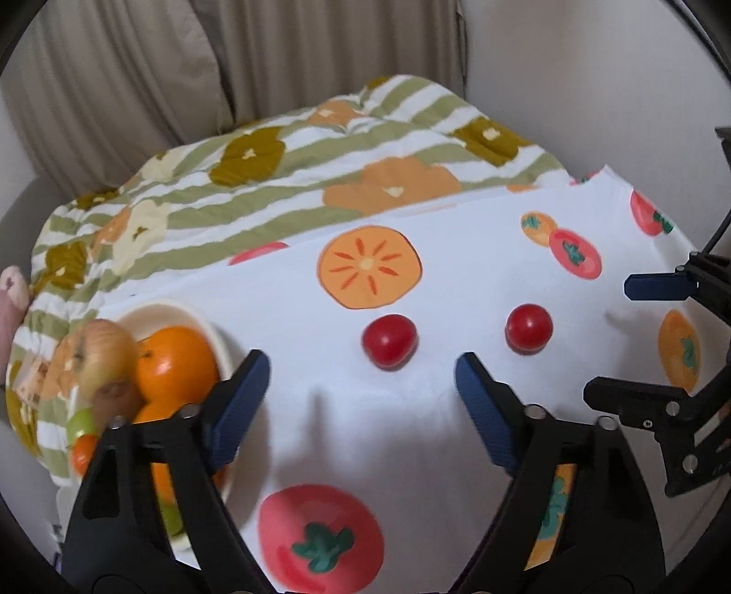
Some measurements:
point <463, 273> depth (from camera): 21 centimeters
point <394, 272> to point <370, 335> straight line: 7 centimeters
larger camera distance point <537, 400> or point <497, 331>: point <497, 331>
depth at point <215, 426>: 6 centimeters
